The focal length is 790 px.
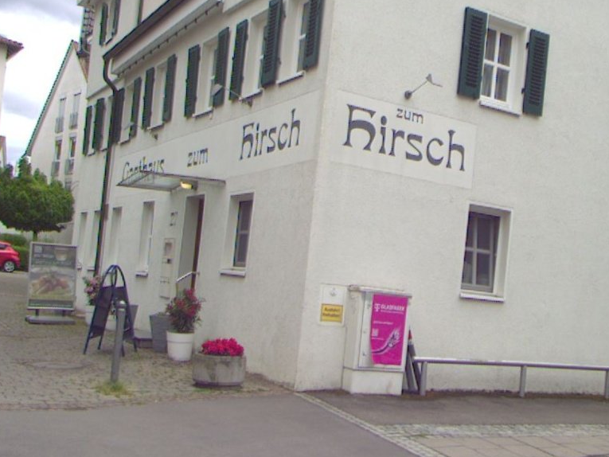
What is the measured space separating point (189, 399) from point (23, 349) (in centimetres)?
414

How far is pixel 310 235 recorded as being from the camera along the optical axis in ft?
31.0

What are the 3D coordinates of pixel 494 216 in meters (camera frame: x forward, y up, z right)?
(10.87, 0.15, 2.68)

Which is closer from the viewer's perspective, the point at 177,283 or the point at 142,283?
the point at 177,283

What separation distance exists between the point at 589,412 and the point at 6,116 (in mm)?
40998

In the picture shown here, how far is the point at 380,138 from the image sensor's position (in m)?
9.86

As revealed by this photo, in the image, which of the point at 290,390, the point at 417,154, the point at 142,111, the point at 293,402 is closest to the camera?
the point at 293,402

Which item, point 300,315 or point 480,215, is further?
point 480,215

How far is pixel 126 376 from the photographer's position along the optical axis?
31.1 ft

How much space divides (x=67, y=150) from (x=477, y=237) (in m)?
47.1

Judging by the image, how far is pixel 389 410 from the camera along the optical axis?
8596 millimetres

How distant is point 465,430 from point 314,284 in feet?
8.22

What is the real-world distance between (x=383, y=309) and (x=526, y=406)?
2.35 metres

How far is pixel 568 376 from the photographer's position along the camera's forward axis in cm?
1114

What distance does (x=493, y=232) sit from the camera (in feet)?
35.9

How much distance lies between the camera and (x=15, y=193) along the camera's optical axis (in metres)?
46.4

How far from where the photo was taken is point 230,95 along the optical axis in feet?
40.5

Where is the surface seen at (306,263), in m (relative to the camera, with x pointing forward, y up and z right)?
(9.43, -0.41, 0.04)

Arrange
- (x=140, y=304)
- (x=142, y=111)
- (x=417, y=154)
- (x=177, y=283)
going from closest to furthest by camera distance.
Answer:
(x=417, y=154)
(x=177, y=283)
(x=140, y=304)
(x=142, y=111)

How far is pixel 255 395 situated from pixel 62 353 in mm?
3718

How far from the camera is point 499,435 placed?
7.81 metres

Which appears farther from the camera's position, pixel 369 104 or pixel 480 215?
pixel 480 215

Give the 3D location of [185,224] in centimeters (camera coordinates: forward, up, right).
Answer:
(1355, 4, -200)
